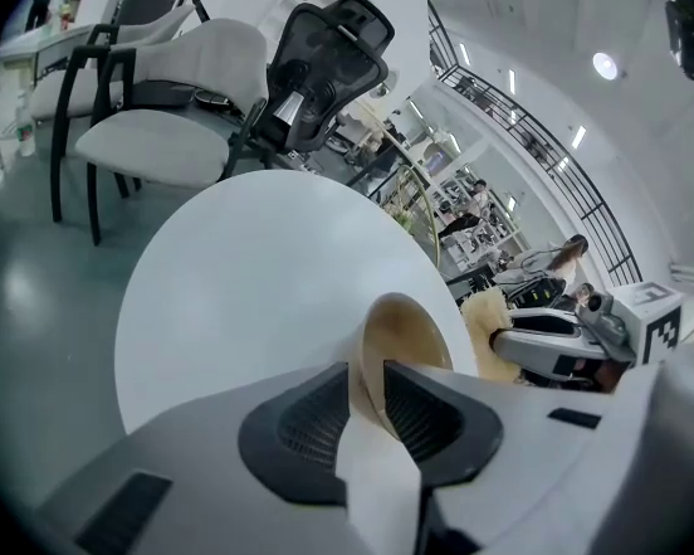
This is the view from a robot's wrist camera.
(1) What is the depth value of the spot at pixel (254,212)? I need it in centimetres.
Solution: The spot at pixel (254,212) sits about 16.5 centimetres away.
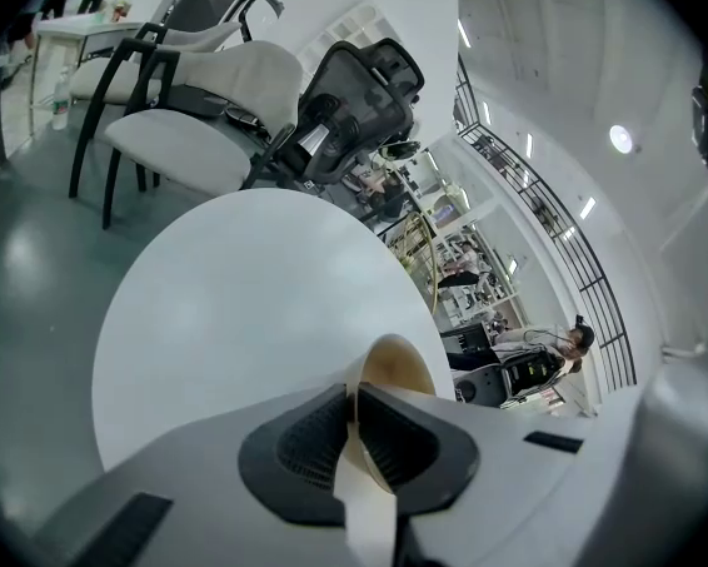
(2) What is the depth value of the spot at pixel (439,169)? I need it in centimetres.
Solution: The spot at pixel (439,169) sits about 437.5 centimetres away.
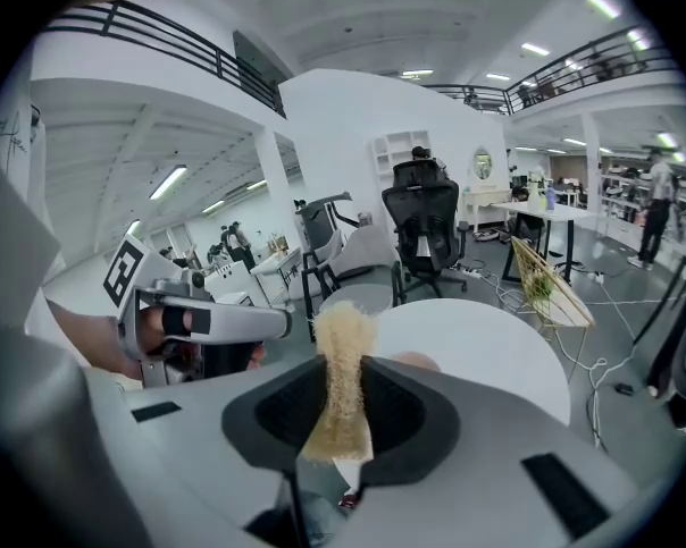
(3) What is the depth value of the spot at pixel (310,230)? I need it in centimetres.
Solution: The spot at pixel (310,230) sits about 208.8 centimetres away.
